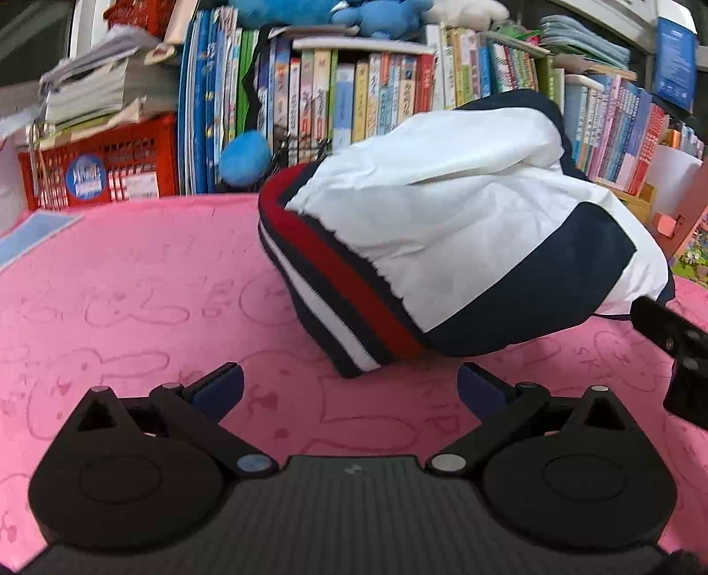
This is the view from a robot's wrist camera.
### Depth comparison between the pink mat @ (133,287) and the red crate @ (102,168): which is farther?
the red crate

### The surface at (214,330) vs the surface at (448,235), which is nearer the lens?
the surface at (448,235)

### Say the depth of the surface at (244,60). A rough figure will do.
347 millimetres

